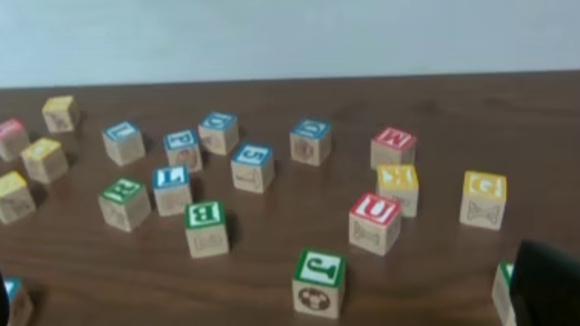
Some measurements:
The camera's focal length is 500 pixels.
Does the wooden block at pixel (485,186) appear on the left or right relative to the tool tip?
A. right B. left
A.

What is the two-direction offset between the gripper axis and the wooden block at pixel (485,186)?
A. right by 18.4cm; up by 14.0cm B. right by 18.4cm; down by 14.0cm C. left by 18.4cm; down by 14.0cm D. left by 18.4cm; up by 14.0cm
B.

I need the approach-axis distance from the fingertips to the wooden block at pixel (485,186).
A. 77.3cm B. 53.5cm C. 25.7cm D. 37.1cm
C.

